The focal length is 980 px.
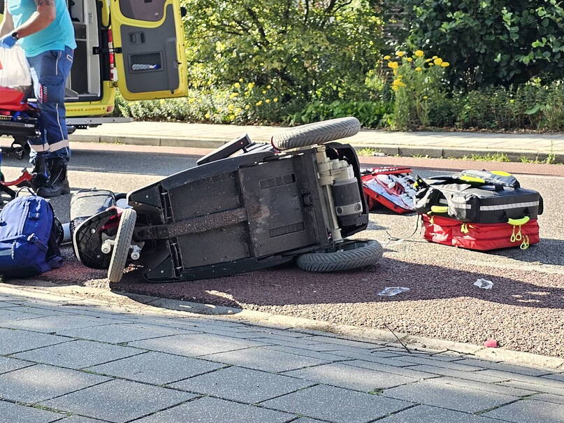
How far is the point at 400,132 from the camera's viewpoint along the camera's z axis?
14.3 meters

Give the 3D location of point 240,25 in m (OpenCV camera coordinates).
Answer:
(-0.72, -3.17, 16.69)

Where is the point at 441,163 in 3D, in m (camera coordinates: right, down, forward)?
(1.89, -0.56, 11.62)

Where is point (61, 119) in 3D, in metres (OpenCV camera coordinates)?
(-2.11, -0.87, 9.32)

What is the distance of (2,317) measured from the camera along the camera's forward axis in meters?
4.43

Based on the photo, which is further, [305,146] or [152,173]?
[152,173]

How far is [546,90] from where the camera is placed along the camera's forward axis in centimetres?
1431

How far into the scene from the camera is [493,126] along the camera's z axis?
1424 cm

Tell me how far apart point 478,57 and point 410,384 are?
1252cm

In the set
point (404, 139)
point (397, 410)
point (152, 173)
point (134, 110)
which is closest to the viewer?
point (397, 410)

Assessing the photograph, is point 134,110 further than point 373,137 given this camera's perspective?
Yes

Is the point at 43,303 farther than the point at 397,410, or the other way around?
the point at 43,303

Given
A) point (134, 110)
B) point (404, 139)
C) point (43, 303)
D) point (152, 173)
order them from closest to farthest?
point (43, 303), point (152, 173), point (404, 139), point (134, 110)

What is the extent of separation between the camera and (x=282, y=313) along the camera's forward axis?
5.41 m

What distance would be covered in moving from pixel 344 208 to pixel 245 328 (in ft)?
5.15

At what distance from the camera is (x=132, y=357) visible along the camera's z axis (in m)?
3.74

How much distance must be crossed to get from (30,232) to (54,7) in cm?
342

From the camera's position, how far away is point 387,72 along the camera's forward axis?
17.1 m

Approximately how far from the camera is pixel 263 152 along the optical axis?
6019 mm

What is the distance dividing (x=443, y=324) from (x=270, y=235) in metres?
1.43

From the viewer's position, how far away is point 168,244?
19.6 feet

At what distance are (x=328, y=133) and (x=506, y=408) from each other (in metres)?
3.08

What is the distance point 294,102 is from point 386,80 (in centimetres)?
171
